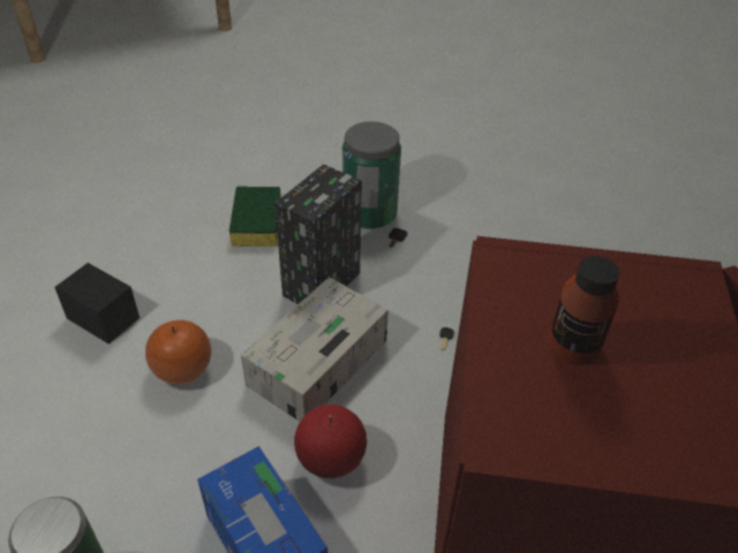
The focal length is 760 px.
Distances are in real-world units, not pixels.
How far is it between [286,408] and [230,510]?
18.5 cm

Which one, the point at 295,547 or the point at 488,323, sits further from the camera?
the point at 295,547

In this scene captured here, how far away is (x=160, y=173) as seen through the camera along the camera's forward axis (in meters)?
1.24

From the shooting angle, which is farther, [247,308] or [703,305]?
[247,308]

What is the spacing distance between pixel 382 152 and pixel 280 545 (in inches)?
21.98

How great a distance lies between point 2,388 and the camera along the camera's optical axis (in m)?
0.93

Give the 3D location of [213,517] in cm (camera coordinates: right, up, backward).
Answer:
(-15.8, -24.6, -76.9)

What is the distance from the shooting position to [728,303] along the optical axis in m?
0.66

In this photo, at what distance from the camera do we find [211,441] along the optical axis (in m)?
0.88

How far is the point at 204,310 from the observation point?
1028 millimetres

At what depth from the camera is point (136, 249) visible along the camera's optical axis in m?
1.11

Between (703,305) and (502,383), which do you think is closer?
(502,383)

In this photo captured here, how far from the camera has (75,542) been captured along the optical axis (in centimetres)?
66.5

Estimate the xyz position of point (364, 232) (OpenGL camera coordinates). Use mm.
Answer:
(-6, 68, -1150)

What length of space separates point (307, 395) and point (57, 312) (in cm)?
39.1

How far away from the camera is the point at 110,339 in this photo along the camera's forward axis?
38.52 inches

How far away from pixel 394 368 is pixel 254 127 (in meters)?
0.59
